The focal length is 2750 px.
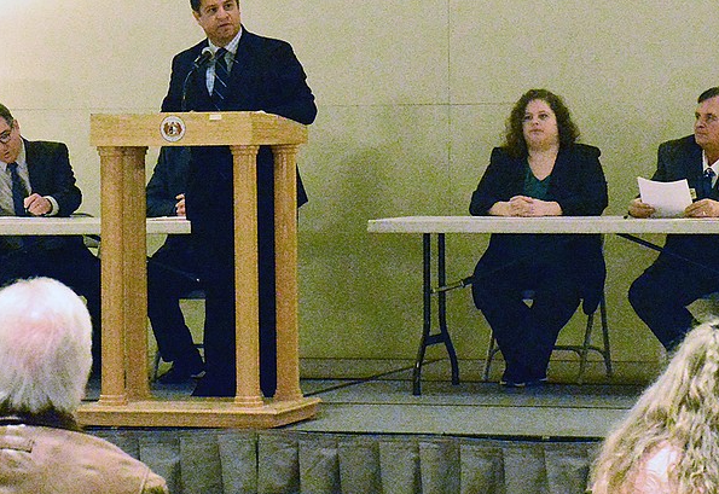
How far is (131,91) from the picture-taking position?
47.7 feet

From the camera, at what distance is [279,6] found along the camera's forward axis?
1416 centimetres

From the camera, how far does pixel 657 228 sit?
1010 centimetres

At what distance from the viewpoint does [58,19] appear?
1463 centimetres

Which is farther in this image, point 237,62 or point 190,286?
point 190,286

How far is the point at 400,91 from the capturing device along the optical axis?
46.0ft

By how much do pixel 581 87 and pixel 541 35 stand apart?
330 millimetres

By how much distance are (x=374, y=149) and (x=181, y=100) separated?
3.99 m

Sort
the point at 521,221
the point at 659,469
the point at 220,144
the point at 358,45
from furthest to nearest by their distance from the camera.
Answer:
the point at 358,45 > the point at 521,221 > the point at 220,144 > the point at 659,469

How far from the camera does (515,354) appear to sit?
1136cm

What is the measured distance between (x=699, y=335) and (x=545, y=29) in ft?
28.0

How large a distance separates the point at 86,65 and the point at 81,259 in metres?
2.51

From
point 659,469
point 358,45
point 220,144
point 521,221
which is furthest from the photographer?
point 358,45

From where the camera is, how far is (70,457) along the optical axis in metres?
4.29

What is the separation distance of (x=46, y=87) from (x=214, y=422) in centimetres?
584

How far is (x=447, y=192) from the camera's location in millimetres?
14002

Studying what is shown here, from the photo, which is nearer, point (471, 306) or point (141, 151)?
point (141, 151)

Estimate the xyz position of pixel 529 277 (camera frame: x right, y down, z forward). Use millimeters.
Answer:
(715, 127, 11540)

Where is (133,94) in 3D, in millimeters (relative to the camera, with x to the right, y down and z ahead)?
(-1196, -806, 14533)

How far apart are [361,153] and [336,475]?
5.17 meters

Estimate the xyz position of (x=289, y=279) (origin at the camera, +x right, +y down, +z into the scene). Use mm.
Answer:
(-238, 111, 9325)

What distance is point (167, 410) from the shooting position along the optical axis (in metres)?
9.16

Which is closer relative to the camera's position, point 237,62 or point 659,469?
point 659,469
